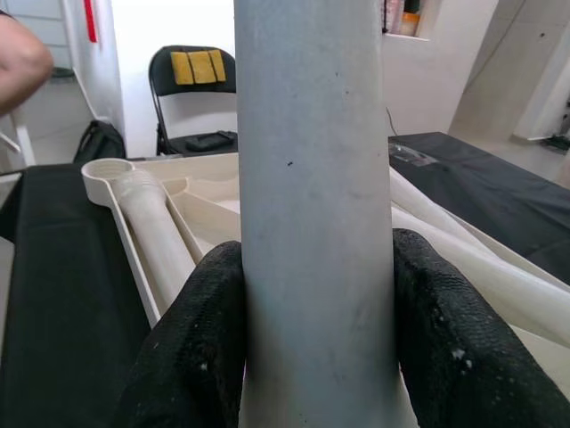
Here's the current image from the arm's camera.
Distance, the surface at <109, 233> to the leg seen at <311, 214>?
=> 30.3 centimeters
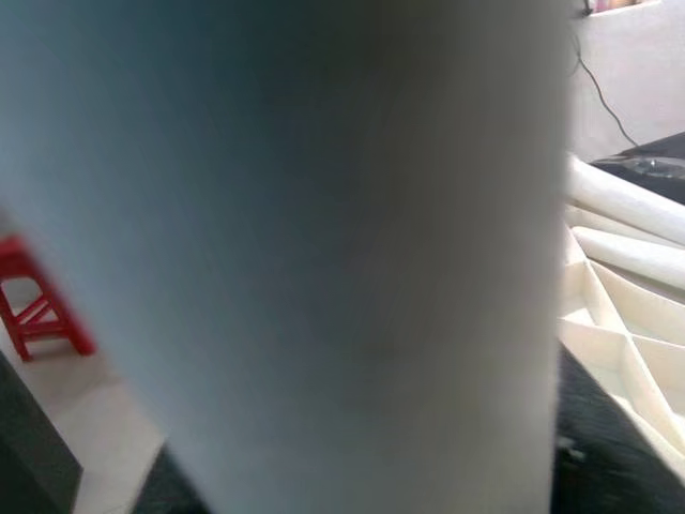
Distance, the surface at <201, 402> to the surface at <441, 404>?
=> 3.5 centimeters
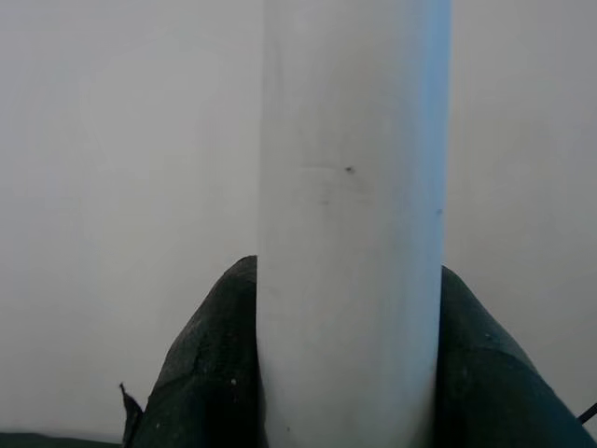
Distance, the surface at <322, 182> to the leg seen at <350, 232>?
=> 0.9 centimeters
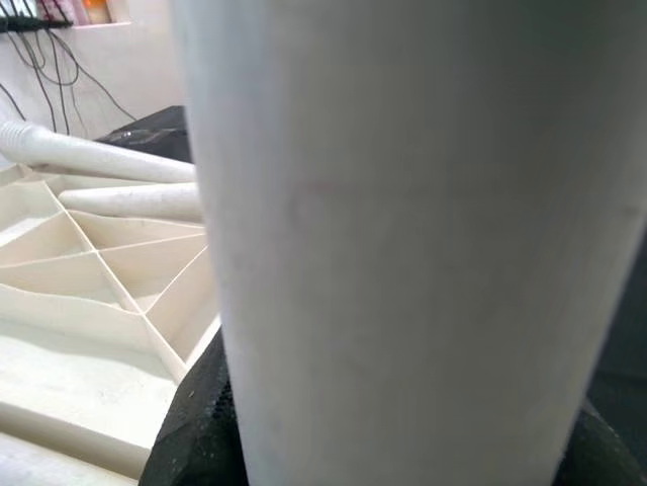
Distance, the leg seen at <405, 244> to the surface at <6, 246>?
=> 30.9 centimeters
